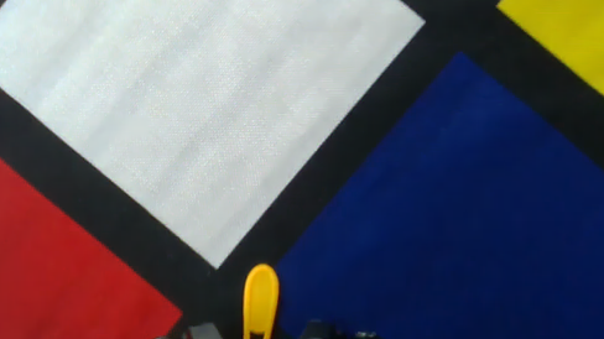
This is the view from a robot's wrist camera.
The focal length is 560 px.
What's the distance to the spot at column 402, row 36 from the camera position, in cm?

Roughly 27.5 centimetres

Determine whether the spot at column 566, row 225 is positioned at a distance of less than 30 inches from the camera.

Yep

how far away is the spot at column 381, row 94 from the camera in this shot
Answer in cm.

Roughly 27.5 centimetres

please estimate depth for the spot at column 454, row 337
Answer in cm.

Roughly 27.6 centimetres

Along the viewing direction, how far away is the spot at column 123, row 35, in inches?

Roughly 10.7 inches

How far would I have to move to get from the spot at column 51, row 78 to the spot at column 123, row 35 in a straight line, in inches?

Roughly 1.6 inches

